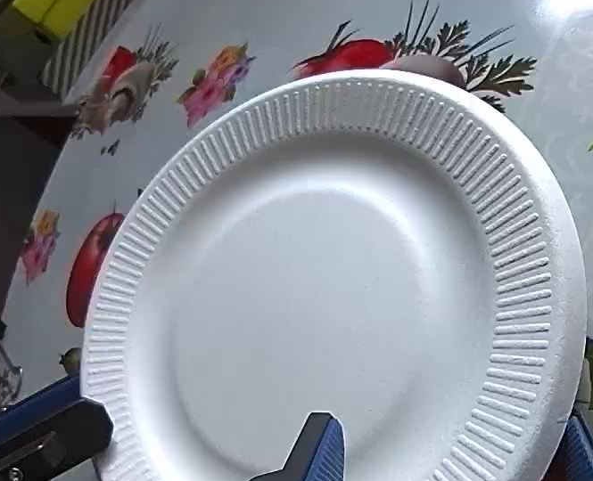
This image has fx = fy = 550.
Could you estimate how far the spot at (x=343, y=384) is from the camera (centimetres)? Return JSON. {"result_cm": 15.0}
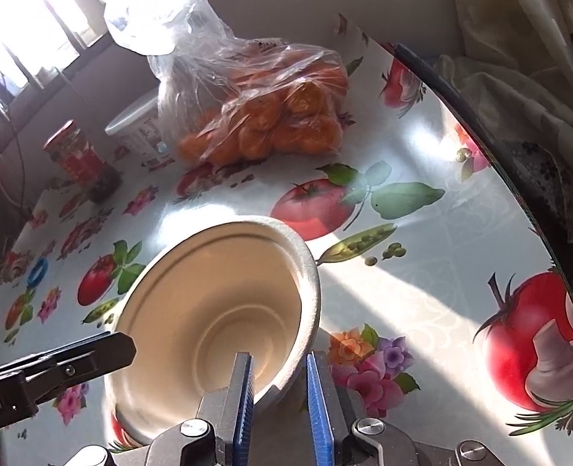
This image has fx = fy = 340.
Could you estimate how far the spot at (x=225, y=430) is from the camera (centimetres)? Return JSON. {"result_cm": 7.4}
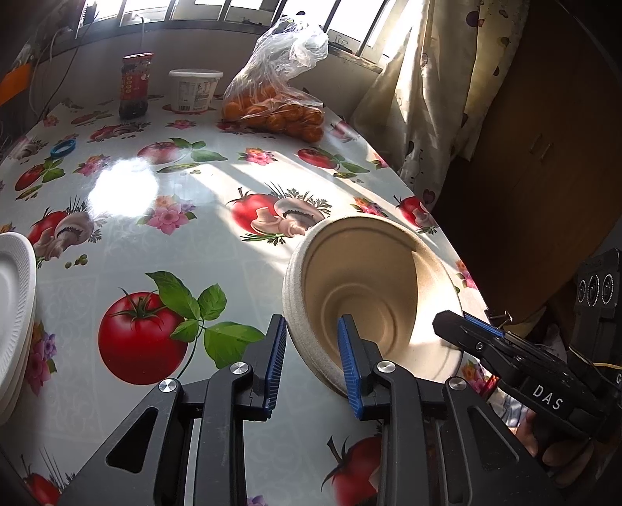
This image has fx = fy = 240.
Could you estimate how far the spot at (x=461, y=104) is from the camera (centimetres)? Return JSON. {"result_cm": 43.3}
